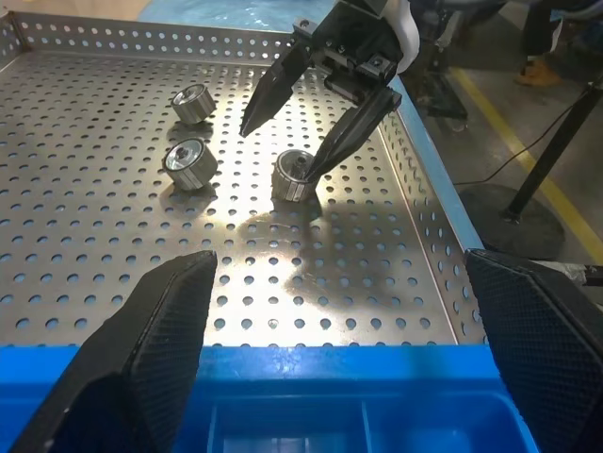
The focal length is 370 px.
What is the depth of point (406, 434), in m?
0.16
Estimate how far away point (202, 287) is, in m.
0.09
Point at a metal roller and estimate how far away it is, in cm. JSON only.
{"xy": [189, 162], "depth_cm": 26.2}
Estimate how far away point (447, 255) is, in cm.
23.4
